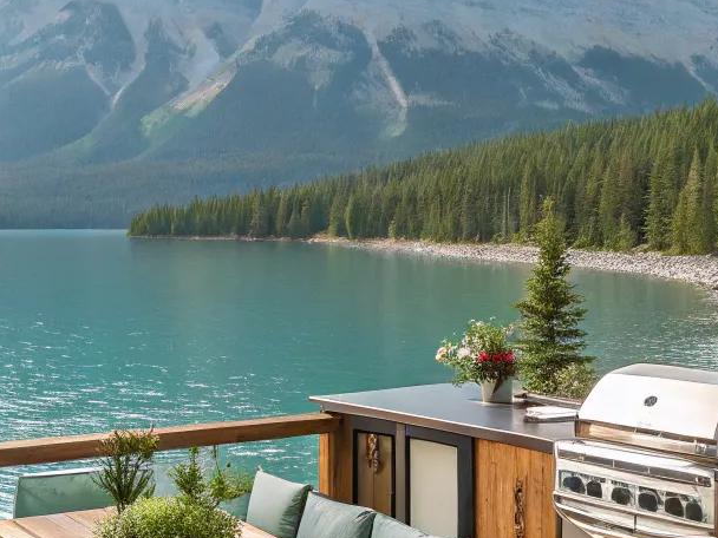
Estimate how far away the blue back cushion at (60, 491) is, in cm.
430.9
